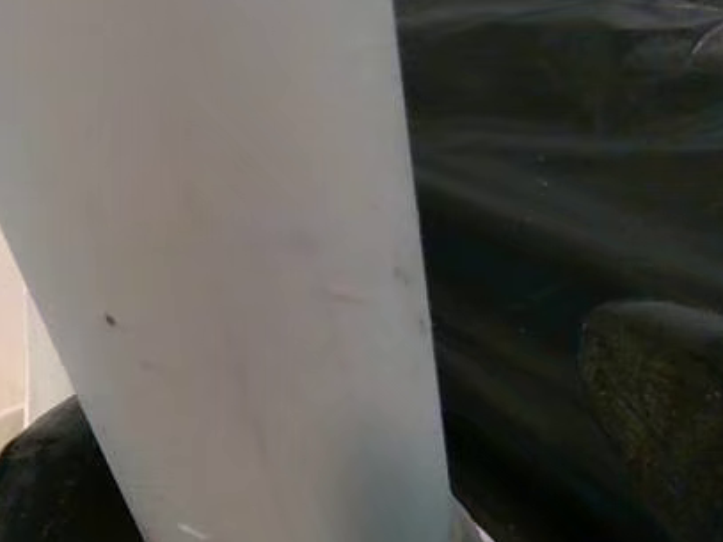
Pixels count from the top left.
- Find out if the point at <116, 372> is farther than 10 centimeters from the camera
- Nope
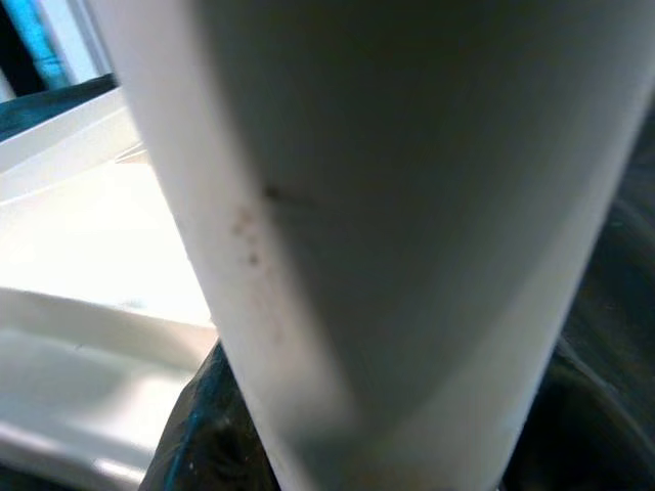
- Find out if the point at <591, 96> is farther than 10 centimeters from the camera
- Nope
